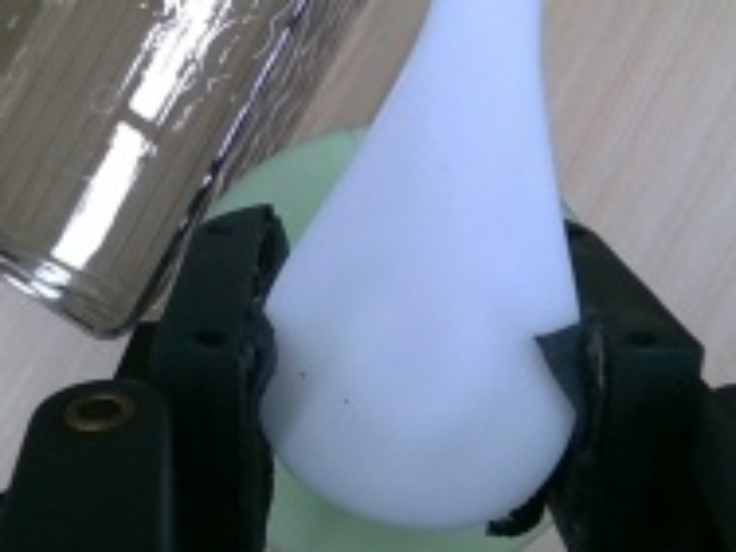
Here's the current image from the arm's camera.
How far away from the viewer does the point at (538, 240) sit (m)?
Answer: 0.088 m
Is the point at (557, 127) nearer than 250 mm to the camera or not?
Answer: nope
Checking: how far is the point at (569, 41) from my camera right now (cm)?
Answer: 35.0 cm
